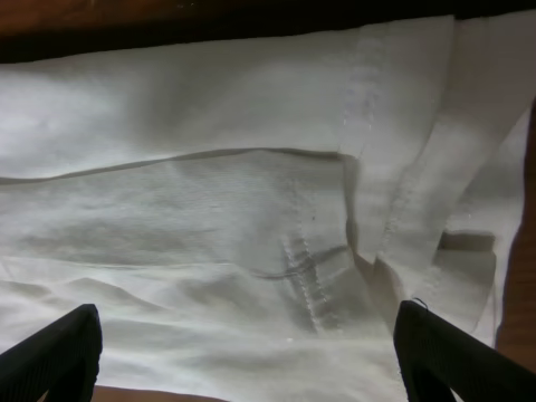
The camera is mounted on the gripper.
to reach the white cloth at column 211, row 185 the gripper should move how much each direction in its frame
Give it in cm.
Answer:
left 1.0; up 3.0; forward 2.8
